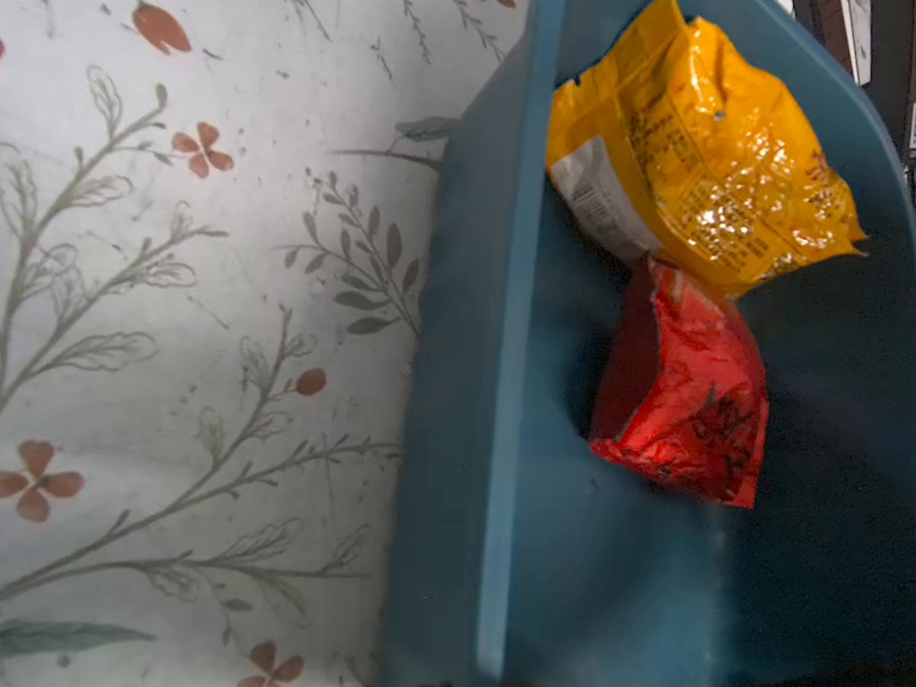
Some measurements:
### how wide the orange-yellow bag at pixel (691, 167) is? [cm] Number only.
8

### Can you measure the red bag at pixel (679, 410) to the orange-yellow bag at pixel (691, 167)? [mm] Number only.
63

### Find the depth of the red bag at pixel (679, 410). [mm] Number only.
161

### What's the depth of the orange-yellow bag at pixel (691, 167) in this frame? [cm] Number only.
15

